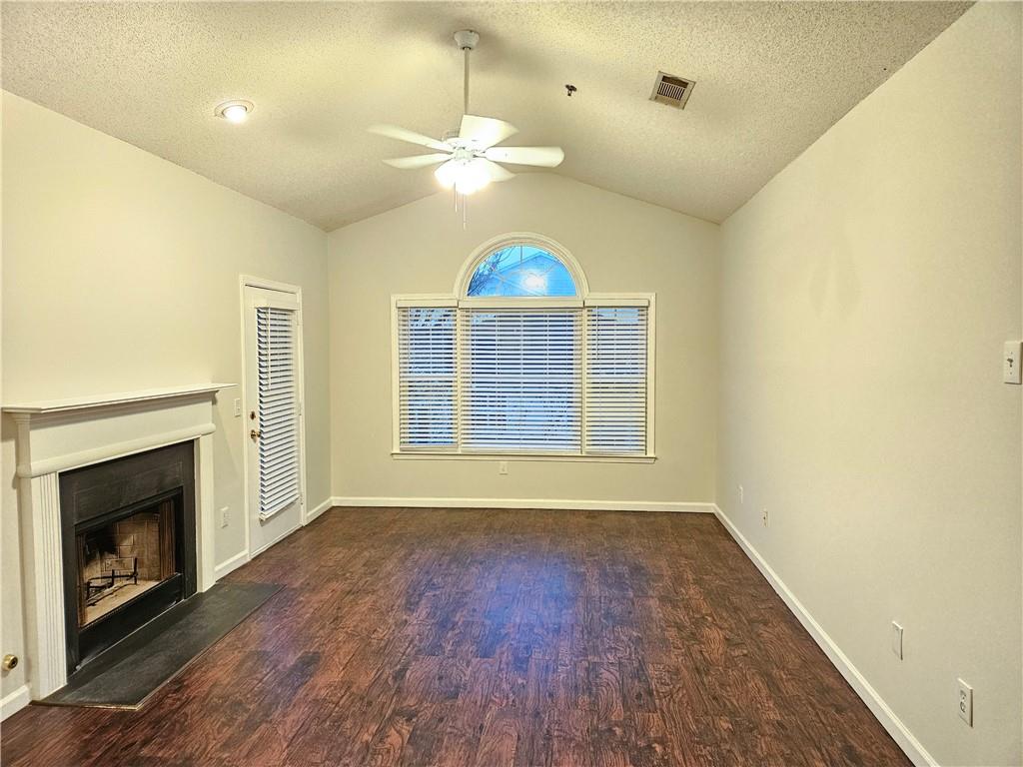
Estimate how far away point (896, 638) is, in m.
2.700
